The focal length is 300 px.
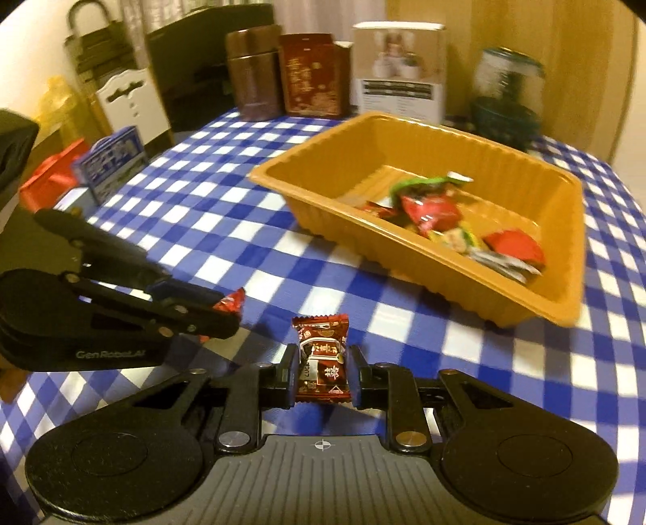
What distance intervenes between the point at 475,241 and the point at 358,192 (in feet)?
0.473

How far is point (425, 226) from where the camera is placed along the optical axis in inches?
9.52

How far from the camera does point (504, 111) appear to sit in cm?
35.1

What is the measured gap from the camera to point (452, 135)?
29.0 cm

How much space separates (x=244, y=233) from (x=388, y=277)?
0.151m

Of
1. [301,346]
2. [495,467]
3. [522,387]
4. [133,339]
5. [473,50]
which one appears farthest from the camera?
[473,50]

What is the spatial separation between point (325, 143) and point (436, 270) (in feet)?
0.603

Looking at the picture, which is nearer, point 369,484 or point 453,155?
point 369,484

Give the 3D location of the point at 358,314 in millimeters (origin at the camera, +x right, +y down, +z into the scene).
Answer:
(27, 26, 221)

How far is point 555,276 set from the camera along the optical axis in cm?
16.8

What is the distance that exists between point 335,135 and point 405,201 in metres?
0.117

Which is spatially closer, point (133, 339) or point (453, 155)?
point (133, 339)

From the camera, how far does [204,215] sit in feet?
1.064

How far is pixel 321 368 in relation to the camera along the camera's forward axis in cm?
13.3

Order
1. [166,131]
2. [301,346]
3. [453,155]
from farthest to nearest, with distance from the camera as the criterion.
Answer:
1. [166,131]
2. [453,155]
3. [301,346]

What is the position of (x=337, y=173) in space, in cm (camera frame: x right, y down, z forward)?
(1.6, -11.6, 31.8)

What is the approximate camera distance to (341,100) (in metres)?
0.469

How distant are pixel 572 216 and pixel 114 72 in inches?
96.23

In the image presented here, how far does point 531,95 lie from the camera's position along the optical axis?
31.4cm

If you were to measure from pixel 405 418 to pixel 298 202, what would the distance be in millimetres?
213

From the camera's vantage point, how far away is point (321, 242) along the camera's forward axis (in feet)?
0.918

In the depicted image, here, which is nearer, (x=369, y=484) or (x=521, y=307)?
(x=369, y=484)

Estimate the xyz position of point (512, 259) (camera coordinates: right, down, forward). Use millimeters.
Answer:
(119, -12, 162)
